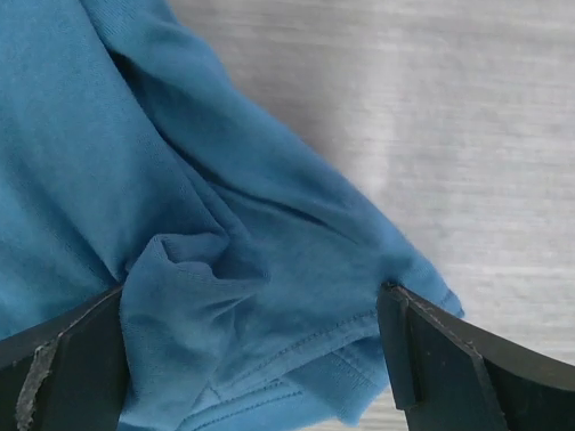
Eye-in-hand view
### Can you tell me the distance from the gripper's fingers to the cloth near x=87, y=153? No need to be exact. Say it as you would aloud.
Three inches

